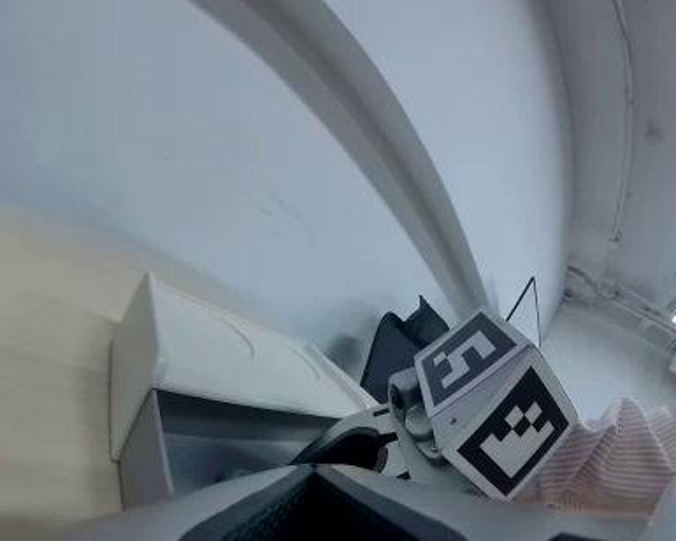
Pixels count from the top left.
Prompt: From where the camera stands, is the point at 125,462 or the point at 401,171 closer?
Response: The point at 125,462 is in front.

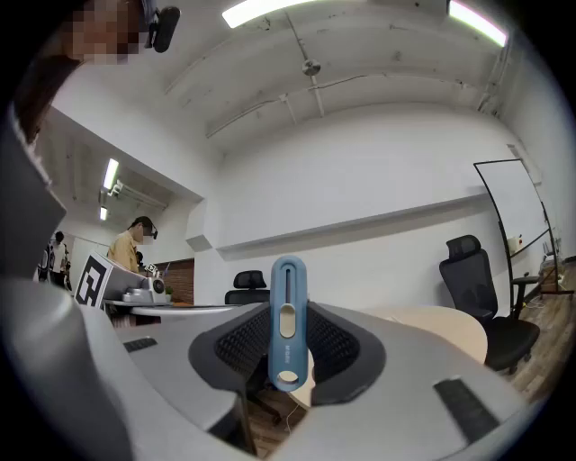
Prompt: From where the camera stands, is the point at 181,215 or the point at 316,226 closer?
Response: The point at 316,226 is in front.

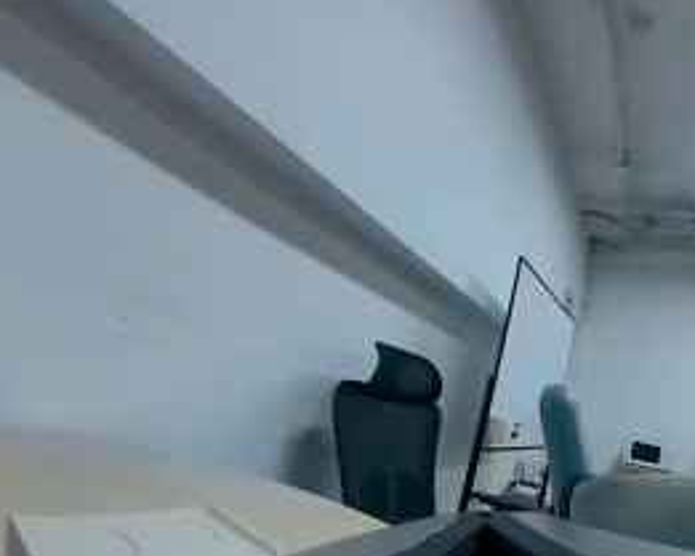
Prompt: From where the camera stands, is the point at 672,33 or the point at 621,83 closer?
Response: The point at 672,33 is in front.

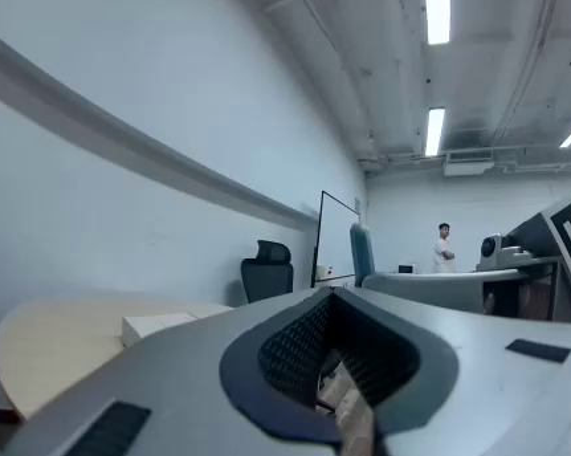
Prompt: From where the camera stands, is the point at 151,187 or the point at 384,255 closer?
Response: The point at 151,187 is in front.

